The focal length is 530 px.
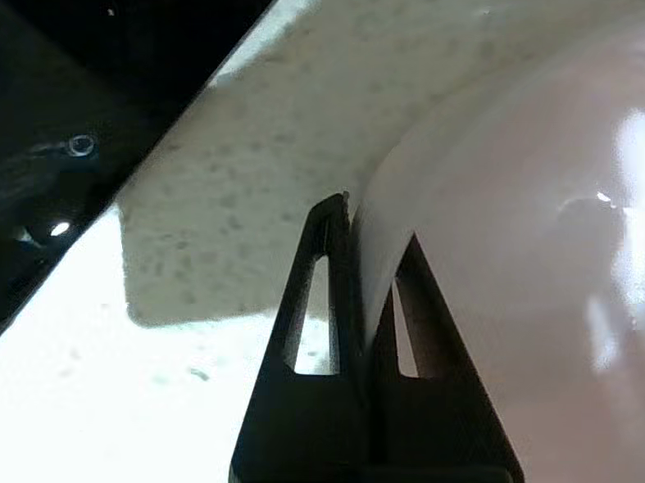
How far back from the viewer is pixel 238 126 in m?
0.115

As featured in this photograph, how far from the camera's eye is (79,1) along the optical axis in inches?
3.88

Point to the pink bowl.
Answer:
(592,265)

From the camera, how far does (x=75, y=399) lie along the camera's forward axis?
0.425 ft

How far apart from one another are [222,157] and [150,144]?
1.6 cm

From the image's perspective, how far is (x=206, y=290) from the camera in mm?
128

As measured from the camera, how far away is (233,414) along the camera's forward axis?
0.464 ft

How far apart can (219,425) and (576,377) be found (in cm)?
10.7

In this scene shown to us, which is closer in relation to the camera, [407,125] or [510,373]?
[407,125]

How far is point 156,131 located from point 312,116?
3.4cm

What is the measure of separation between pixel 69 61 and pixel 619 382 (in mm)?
172

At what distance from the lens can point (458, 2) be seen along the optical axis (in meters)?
0.119

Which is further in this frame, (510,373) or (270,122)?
(510,373)

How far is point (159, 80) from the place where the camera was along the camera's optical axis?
10.8 centimetres

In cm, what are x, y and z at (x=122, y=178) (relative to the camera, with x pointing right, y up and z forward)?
(-4.3, 1.4, 11.3)

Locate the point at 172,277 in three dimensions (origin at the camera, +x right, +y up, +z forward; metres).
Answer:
(-0.036, -0.009, 0.124)

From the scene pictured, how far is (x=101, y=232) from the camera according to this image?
11.6 cm
